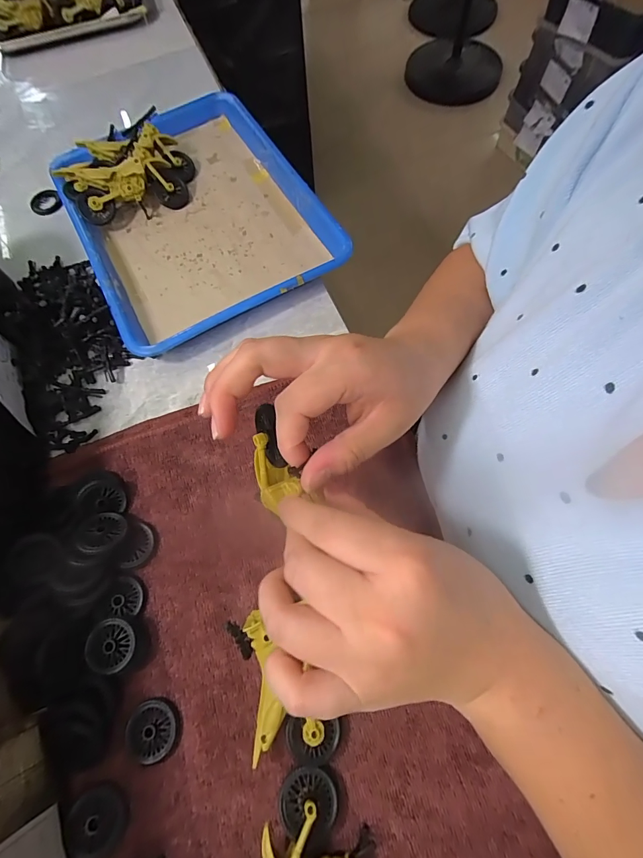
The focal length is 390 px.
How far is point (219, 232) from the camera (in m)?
0.425
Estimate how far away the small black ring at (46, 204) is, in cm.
47.9
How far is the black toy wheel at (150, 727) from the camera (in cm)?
27.1
